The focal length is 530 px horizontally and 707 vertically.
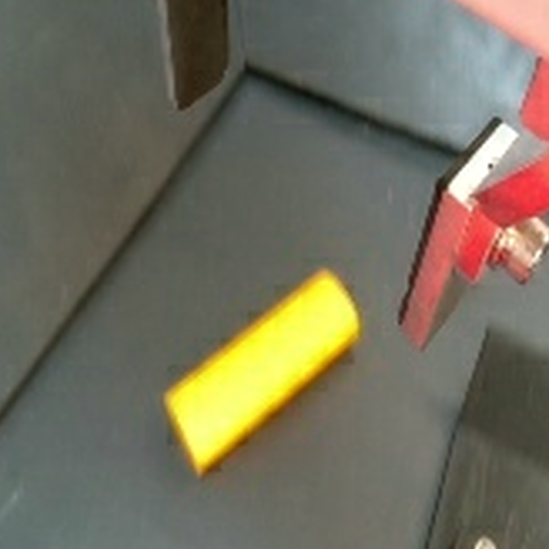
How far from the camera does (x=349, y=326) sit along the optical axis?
27.4 centimetres

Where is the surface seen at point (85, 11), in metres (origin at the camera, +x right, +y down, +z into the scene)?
(-0.113, -0.118, 0.312)

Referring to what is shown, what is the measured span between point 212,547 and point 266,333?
80 millimetres

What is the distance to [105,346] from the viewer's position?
0.289m

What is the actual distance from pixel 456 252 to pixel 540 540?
17.2cm

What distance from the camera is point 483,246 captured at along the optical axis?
0.105 m

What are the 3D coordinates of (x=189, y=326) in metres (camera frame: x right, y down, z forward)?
(-0.048, 0.022, 0.295)

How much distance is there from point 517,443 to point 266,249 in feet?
0.521

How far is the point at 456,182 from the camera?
0.107 m

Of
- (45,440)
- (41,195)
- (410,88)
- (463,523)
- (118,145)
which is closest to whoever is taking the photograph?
(463,523)

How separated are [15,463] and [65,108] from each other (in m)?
0.149

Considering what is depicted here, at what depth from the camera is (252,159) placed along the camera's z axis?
362 mm

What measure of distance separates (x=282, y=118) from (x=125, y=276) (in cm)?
14.5

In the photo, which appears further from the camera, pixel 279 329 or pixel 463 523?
pixel 279 329

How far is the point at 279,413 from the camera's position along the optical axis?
27.0 centimetres

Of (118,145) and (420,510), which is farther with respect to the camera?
(118,145)

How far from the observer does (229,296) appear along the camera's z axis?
30.6cm

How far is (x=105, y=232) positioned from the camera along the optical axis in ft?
1.015

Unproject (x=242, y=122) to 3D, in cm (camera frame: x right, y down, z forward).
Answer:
(-2.3, -8.3, 38.1)

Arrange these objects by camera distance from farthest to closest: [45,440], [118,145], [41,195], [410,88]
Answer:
[410,88] > [118,145] > [41,195] > [45,440]

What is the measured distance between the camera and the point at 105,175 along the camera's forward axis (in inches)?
12.30

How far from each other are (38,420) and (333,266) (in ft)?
0.577

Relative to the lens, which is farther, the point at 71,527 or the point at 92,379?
the point at 92,379
